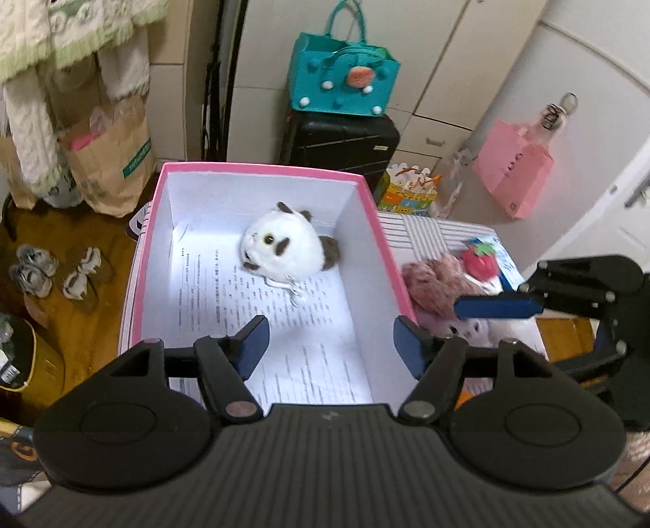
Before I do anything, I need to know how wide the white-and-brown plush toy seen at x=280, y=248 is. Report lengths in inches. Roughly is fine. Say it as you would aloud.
three inches

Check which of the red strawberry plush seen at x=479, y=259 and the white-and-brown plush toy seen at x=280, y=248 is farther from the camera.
the red strawberry plush

